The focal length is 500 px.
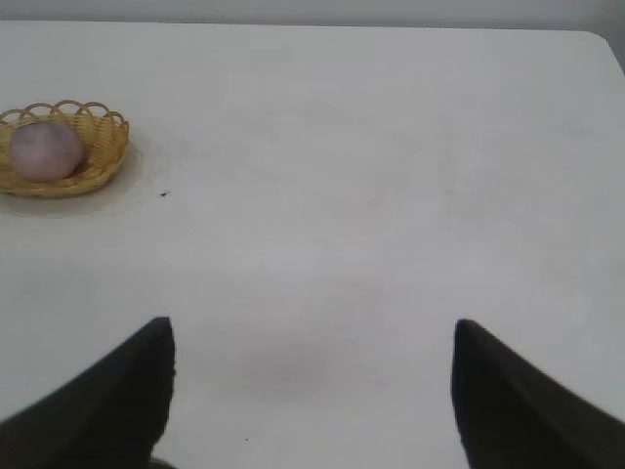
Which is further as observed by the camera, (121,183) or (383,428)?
(121,183)

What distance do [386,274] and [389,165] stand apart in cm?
13.0

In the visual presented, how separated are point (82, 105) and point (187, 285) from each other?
0.261 meters

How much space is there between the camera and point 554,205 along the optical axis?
445 mm

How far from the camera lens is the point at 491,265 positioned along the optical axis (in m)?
0.402

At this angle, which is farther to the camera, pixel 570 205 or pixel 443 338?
pixel 570 205

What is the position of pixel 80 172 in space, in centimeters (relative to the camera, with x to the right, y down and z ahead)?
(-21.9, -4.8, 46.9)

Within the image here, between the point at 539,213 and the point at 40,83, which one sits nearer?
the point at 539,213

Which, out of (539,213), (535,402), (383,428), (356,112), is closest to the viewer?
(535,402)

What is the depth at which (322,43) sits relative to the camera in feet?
2.086

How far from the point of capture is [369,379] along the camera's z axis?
0.340m

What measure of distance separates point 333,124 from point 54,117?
0.929ft

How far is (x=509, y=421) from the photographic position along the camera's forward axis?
9.2cm

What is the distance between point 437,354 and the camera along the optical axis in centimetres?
35.2

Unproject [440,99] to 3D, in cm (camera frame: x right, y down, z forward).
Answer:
(13.8, -13.7, 55.3)

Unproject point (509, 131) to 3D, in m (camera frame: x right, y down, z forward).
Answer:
(0.197, -0.094, 0.514)

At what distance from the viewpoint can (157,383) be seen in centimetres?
10.8

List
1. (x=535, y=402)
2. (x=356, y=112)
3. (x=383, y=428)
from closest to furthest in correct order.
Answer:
(x=535, y=402) → (x=383, y=428) → (x=356, y=112)

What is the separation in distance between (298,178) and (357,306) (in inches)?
5.91

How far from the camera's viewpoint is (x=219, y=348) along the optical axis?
0.358 m

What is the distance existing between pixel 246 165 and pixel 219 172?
0.089ft

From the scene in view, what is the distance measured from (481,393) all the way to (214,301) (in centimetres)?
30.3

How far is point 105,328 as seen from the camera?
0.370 m
